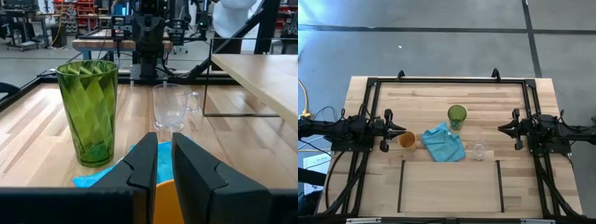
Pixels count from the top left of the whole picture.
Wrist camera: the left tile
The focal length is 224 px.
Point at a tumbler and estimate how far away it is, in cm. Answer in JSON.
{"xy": [89, 113], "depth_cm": 32.7}
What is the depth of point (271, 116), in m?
0.536
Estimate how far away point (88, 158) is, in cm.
36.0
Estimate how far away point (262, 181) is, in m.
0.337
